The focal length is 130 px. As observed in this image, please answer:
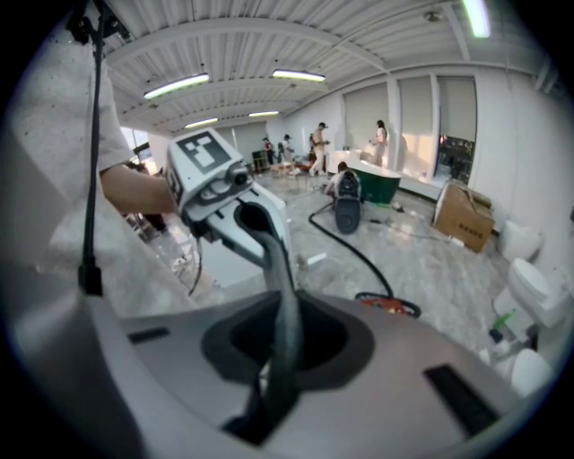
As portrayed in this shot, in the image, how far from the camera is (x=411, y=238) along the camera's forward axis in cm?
131.8

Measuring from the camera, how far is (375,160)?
9.928 feet

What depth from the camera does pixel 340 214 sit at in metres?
1.553

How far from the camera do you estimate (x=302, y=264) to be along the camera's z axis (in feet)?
4.060

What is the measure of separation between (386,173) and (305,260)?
2061 mm

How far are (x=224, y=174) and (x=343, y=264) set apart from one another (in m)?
1.268

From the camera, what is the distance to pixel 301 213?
214.9cm

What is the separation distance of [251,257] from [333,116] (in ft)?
17.222

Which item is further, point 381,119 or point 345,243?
point 381,119

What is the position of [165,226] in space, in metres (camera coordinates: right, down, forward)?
(-2.781, 0.024, 2.350)

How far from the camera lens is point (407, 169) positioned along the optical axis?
246.8cm

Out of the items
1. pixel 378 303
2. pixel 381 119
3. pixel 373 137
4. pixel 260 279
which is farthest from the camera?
pixel 373 137

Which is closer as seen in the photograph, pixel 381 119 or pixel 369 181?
pixel 369 181

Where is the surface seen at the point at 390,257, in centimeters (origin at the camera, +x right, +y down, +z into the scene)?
(98.7, 32.3, 114.0)

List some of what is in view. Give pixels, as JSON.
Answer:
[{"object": "strip", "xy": [287, 314]}]

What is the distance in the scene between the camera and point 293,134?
5.939 meters

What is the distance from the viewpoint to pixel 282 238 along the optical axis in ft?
0.592

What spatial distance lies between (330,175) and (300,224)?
3.115m
